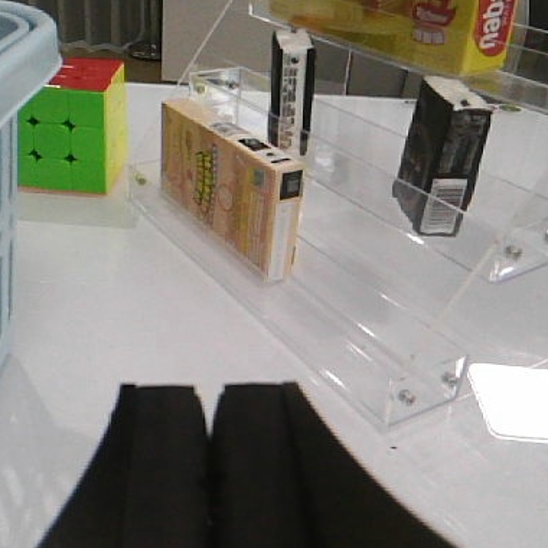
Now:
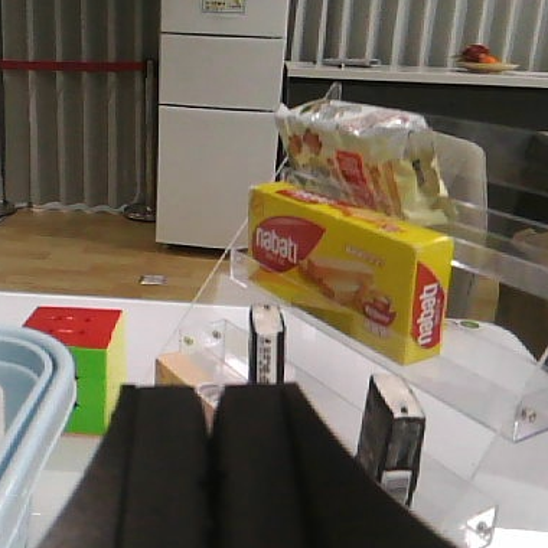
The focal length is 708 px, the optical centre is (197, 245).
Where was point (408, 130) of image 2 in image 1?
out of view
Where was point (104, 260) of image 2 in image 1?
hidden
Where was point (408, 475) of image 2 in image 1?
[464, 184]
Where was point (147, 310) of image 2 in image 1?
[152, 93]
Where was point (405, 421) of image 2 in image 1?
[468, 114]
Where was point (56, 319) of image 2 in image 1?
hidden
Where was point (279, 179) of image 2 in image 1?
out of view
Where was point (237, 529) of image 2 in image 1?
on the gripper
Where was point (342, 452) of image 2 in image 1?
on the gripper
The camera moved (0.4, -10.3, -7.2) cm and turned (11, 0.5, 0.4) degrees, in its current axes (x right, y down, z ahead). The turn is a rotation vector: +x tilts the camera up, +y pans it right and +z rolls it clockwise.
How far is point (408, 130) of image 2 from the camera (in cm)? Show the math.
Match in image 1: out of view, so can't triangulate
Depth by eye ≈ 54.6 cm
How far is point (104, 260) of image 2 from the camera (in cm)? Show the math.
Match in image 1: hidden, so can't triangulate
Depth by eye ≈ 333.2 cm
